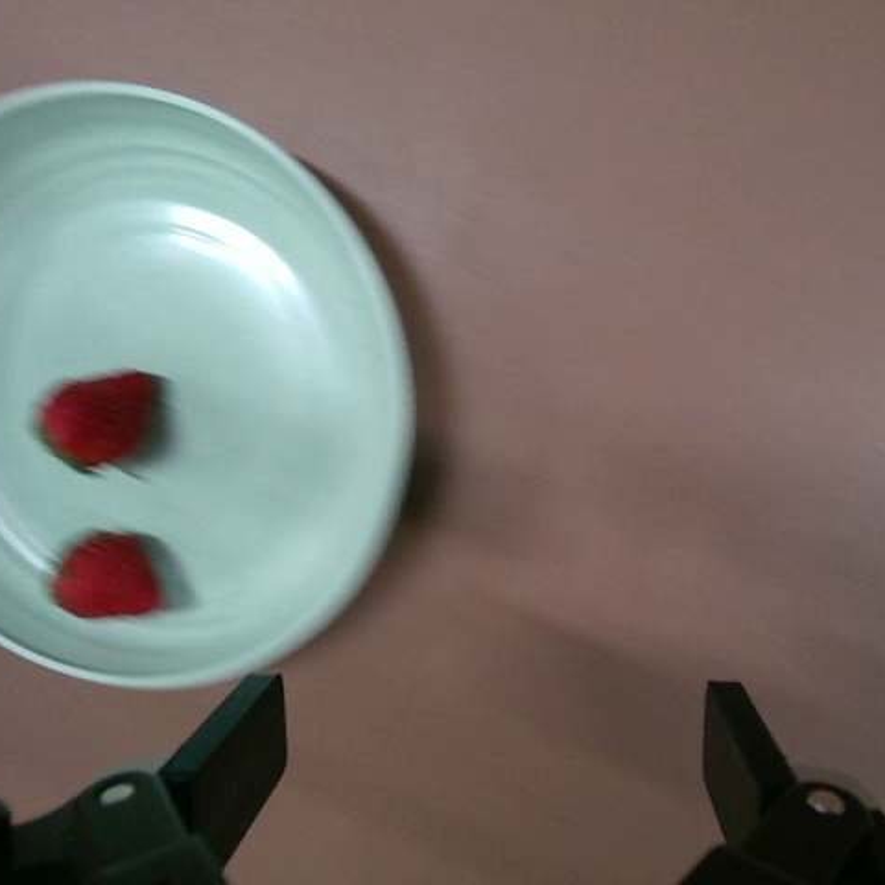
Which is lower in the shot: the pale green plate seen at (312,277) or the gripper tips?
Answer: the gripper tips
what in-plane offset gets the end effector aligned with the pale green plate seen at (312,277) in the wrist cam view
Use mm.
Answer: 66 mm left / 113 mm up
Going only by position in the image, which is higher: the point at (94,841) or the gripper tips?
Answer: the gripper tips
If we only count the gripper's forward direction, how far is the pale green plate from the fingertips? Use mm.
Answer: 84 mm
